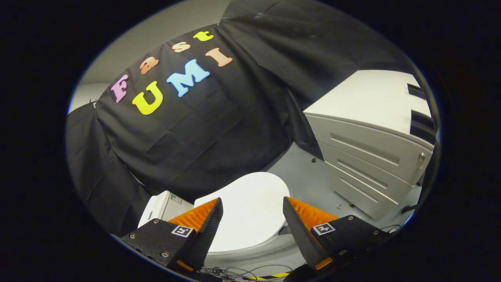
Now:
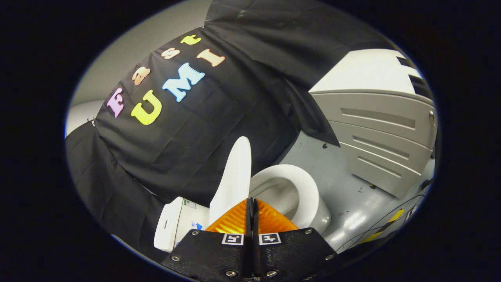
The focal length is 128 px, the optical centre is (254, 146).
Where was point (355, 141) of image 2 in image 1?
[339, 163]
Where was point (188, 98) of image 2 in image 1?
[190, 95]
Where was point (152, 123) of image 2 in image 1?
[151, 114]
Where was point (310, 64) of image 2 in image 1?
[315, 78]
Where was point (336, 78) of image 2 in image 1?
[333, 102]
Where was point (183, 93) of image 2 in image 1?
[185, 89]
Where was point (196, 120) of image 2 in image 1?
[194, 118]
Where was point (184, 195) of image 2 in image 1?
[172, 189]
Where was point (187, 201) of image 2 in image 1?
[173, 196]
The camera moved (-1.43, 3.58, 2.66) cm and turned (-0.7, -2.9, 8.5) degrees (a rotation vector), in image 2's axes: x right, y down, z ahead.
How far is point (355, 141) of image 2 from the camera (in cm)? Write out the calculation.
In image 1: (339, 163)
Lens distortion: too large to triangulate
Depth by eye: about 31.6 cm
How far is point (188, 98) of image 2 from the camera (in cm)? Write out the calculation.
In image 1: (190, 95)
Lens distortion: too large to triangulate
Depth by eye: about 92.7 cm
